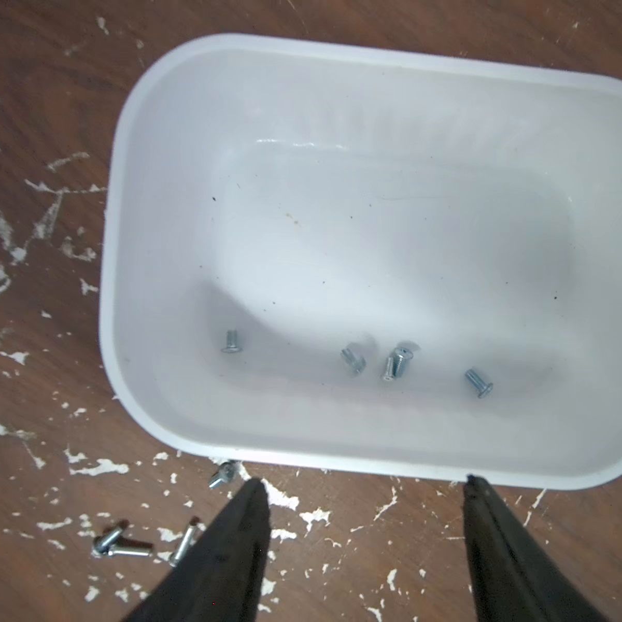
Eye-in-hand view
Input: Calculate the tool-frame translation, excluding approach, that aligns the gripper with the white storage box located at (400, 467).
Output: It's 15 mm right and 36 mm down.
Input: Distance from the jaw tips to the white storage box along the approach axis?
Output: About 40 mm along the axis.
